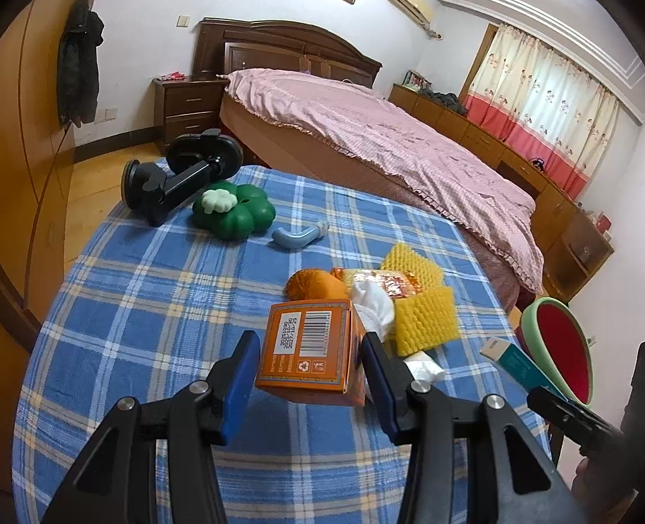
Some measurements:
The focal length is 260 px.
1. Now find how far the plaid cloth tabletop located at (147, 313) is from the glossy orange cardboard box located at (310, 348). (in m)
0.159
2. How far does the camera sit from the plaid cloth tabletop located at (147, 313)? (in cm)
18.0
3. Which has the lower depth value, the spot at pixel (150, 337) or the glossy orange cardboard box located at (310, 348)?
glossy orange cardboard box located at (310, 348)
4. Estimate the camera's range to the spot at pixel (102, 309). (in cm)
16.3
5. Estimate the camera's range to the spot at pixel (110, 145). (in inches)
49.7
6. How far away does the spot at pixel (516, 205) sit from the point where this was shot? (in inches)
41.8
